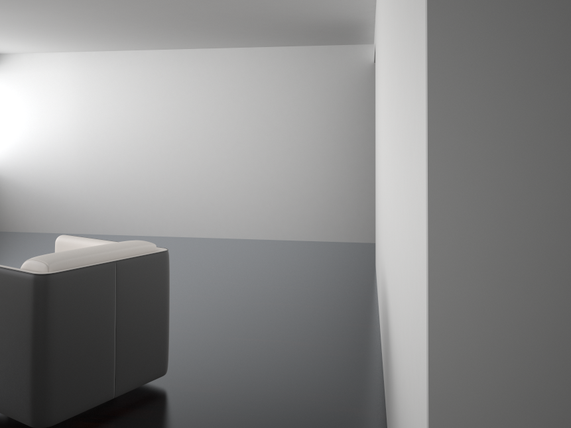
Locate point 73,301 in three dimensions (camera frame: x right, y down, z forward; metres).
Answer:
(-0.88, 0.36, 2.47)

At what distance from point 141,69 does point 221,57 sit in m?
1.11

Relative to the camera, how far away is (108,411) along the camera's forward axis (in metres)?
2.70

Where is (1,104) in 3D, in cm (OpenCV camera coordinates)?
(-399, -153, 796)

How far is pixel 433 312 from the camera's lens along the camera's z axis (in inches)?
33.3

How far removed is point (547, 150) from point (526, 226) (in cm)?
11

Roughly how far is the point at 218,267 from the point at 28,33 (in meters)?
3.54

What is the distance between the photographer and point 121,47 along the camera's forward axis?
7.38m

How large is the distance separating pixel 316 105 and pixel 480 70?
21.9ft

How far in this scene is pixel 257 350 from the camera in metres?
3.51

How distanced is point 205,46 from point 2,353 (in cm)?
556

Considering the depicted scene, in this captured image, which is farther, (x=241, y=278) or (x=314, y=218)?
(x=314, y=218)

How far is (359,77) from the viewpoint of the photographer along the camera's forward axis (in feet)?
23.8

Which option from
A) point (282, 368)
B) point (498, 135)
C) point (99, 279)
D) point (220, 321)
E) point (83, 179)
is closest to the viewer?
point (498, 135)

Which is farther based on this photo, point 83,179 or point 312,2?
point 83,179

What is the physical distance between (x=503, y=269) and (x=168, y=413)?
2191 millimetres

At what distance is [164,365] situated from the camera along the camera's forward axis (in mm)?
2970

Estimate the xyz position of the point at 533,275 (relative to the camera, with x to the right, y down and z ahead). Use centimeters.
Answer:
(34, 8, 82)

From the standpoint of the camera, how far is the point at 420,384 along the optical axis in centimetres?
97

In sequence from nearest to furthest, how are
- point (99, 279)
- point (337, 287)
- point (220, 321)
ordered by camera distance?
point (99, 279), point (220, 321), point (337, 287)

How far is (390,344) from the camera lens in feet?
7.27

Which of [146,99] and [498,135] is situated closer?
[498,135]

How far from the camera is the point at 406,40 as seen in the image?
119cm
